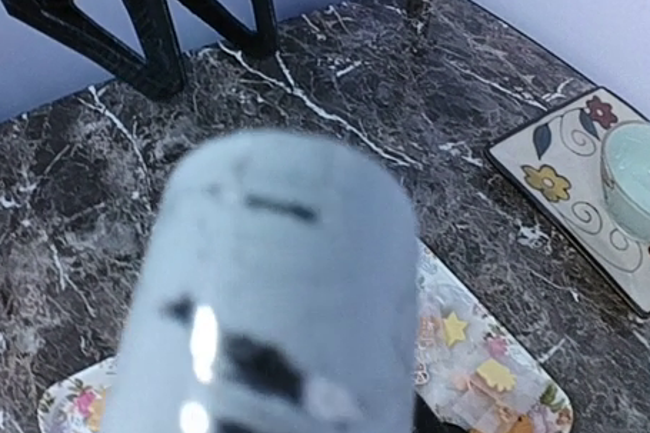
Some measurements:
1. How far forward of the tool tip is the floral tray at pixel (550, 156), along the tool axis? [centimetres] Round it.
30 cm.
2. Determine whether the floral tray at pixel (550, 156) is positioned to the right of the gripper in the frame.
Yes.
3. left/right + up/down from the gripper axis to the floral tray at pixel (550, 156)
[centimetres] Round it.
26 cm to the right and 10 cm down.
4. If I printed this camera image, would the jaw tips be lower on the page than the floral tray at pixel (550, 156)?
Yes.
